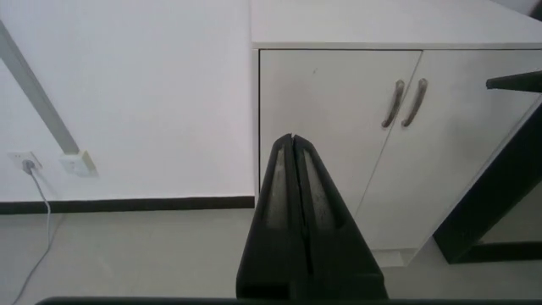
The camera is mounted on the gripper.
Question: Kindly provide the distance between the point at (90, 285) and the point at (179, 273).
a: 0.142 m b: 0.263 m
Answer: b

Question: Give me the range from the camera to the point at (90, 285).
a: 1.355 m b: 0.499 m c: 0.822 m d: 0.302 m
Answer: c

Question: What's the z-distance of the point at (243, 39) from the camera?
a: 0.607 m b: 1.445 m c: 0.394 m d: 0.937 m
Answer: a

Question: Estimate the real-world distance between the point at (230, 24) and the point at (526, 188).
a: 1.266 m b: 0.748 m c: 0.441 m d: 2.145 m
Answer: b

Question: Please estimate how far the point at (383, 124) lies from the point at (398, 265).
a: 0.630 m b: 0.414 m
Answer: a

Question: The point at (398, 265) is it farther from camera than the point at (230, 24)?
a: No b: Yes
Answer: b

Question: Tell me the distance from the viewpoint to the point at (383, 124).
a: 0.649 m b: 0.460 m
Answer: b

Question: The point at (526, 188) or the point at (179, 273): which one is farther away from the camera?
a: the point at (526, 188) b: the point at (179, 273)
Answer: b

